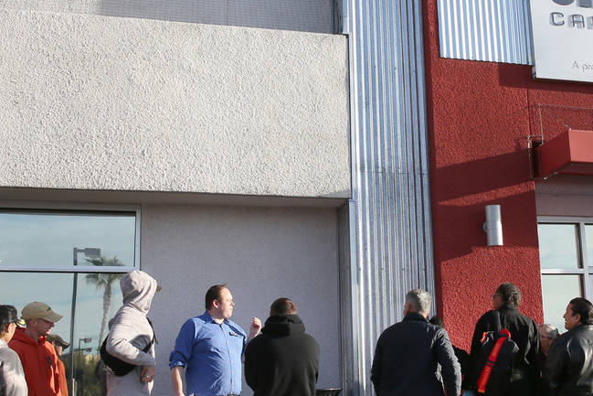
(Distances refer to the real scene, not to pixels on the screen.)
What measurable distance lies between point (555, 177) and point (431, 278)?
2000 mm

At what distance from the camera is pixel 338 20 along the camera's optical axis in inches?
328

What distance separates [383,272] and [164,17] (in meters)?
3.33

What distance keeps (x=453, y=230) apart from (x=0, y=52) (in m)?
4.53

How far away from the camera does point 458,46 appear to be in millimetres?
8293

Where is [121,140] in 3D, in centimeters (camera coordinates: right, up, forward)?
(-159, 52, 719)

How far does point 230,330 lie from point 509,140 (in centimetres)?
371

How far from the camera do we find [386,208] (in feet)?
25.4

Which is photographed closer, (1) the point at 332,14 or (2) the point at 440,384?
(2) the point at 440,384

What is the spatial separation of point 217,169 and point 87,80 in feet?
4.66

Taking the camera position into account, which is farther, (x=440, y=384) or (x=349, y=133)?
(x=349, y=133)

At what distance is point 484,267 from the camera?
778cm

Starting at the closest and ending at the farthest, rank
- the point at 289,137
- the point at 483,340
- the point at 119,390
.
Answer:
the point at 119,390 < the point at 483,340 < the point at 289,137

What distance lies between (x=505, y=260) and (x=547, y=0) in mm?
2911

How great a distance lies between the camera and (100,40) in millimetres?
7371

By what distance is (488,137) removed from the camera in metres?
8.13

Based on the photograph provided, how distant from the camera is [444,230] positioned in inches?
305

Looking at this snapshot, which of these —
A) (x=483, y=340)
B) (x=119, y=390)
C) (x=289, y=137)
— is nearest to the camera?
(x=119, y=390)

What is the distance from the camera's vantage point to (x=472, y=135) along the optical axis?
8.08m

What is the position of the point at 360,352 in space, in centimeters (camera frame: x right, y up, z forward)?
(60, -144, 733)

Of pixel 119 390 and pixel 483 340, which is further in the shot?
pixel 483 340

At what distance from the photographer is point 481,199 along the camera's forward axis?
795cm

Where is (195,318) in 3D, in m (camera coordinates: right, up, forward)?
(-0.77, -0.91, 5.96)
